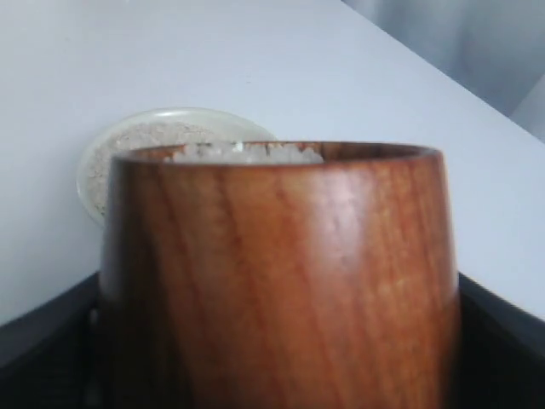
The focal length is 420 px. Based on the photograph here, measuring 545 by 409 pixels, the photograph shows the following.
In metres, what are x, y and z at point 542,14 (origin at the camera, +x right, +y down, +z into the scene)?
(0.312, -0.201, 0.486)

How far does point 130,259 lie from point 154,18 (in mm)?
494

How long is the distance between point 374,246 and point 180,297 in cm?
3.3

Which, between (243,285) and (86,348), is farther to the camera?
(86,348)

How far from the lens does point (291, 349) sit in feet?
0.216

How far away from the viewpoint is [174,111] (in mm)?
286

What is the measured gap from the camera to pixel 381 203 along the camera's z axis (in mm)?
71

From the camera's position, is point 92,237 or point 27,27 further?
point 27,27

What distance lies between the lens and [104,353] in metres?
0.083

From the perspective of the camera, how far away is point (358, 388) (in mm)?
68

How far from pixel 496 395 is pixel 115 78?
0.395 metres

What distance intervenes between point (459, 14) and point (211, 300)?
0.630 meters

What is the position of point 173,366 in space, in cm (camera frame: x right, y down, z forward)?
(-1.6, 2.9, 6.9)

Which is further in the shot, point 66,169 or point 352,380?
point 66,169

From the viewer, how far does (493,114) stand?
0.475 m

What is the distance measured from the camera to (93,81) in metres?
0.387

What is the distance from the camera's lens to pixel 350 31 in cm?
57.5
